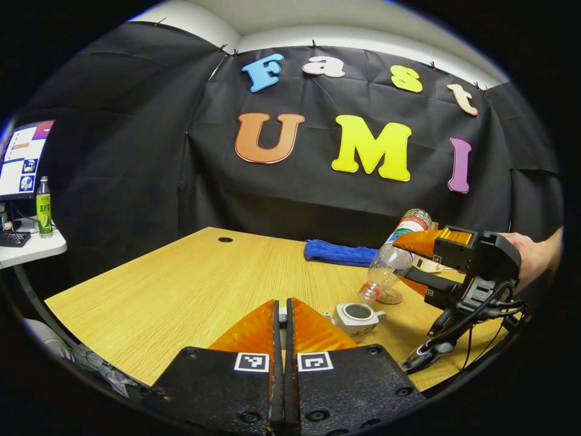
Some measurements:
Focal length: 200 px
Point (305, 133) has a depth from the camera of 77.1 cm.
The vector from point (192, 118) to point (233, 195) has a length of 51.9 cm.
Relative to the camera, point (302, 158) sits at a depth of 77.0 cm.
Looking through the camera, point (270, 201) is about 78.4 cm away.
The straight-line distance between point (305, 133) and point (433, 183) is 61.4 cm.
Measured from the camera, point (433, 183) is 66.9 cm away.
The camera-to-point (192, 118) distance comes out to 76.2 cm.
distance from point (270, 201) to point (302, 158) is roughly 24.5 cm
